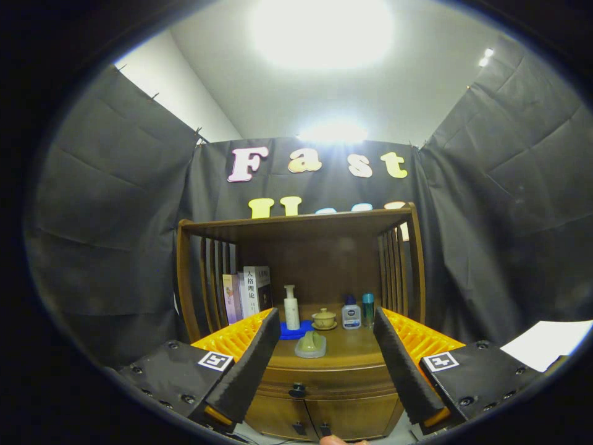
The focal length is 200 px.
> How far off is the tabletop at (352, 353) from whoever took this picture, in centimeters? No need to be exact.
37 centimetres.
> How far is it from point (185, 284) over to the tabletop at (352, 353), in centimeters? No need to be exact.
44 centimetres.
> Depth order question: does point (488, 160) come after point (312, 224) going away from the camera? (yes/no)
Yes.
